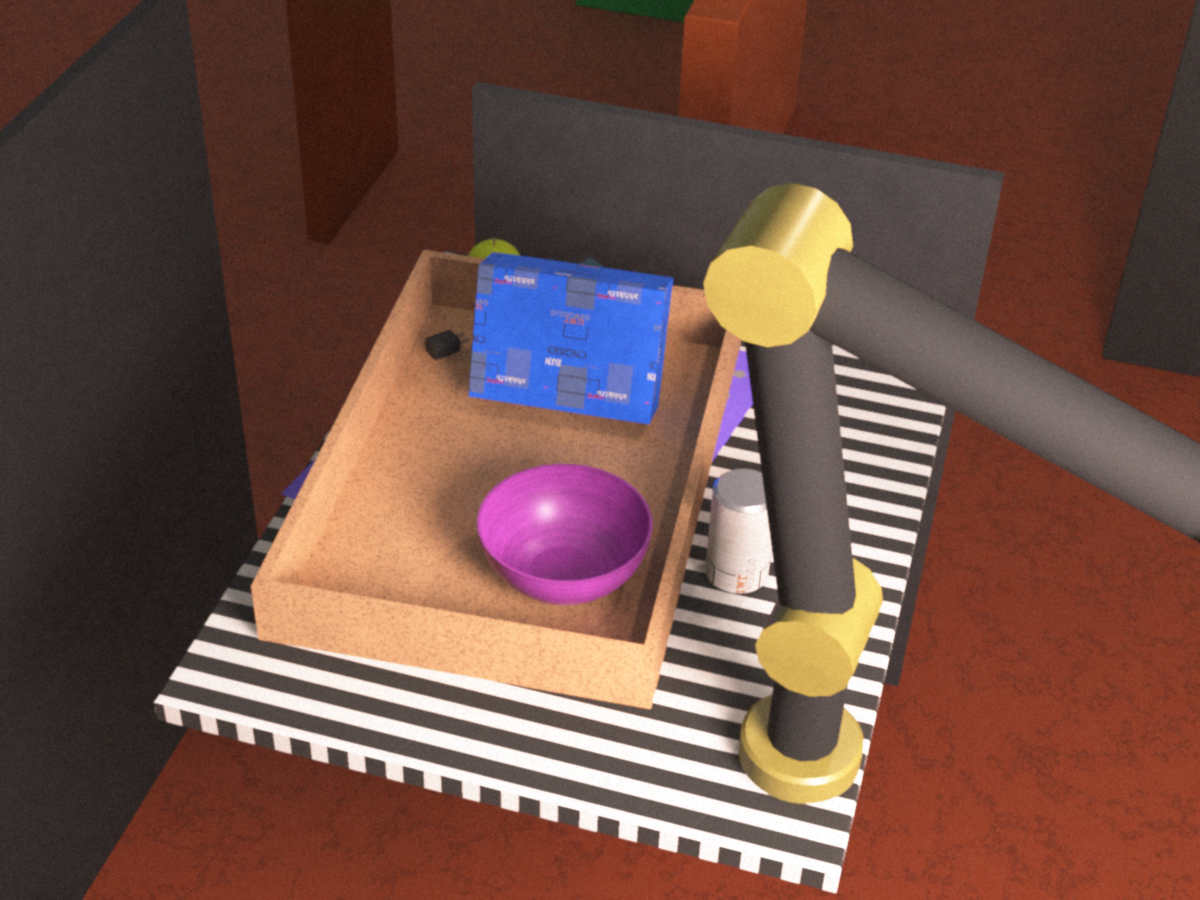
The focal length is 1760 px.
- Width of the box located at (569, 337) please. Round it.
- About 0.2 meters.
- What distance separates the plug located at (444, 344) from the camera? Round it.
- About 2.1 meters.
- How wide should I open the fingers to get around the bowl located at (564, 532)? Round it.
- About 0.2 meters.
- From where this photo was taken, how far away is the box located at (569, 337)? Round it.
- About 2.0 meters.
